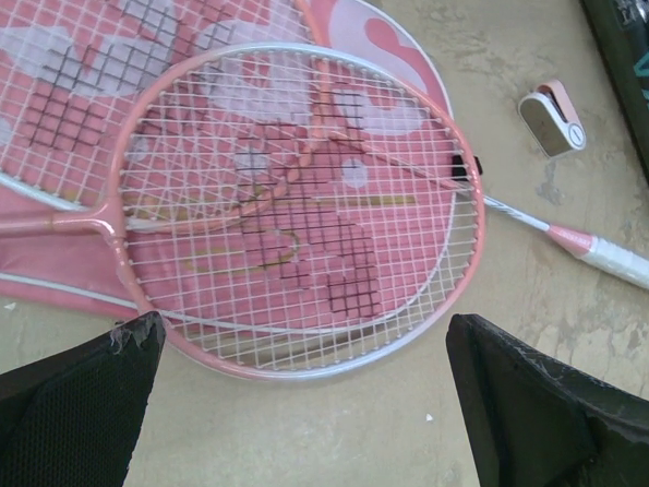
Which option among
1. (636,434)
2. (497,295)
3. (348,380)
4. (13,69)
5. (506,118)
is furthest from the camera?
(506,118)

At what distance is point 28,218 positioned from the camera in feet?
0.775

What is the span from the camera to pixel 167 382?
258mm

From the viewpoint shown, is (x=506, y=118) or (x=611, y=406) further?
(x=506, y=118)

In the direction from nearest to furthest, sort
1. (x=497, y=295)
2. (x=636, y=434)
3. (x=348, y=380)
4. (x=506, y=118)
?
(x=636, y=434), (x=348, y=380), (x=497, y=295), (x=506, y=118)

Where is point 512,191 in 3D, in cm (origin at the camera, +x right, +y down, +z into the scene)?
(15.9, -4.4, 39.2)

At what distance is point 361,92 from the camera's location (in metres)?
0.318

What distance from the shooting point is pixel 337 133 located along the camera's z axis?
1.010ft

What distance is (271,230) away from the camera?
277 millimetres

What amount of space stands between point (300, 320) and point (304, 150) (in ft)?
0.347

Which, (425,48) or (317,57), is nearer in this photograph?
(317,57)

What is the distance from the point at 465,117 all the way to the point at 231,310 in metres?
0.248

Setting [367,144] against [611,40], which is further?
[611,40]

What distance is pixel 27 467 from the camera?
0.084 meters

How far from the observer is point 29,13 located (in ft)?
0.809

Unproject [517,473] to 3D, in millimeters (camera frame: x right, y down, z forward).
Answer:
(43, 50, 101)

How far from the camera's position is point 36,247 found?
0.791 ft

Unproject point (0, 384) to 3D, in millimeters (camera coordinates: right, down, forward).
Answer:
(-61, 27, 90)

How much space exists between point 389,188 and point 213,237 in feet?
0.408

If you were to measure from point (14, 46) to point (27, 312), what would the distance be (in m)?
0.135

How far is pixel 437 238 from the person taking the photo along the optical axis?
1.072 feet

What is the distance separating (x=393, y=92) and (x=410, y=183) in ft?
0.213

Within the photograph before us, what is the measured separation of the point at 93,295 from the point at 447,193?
23.6cm
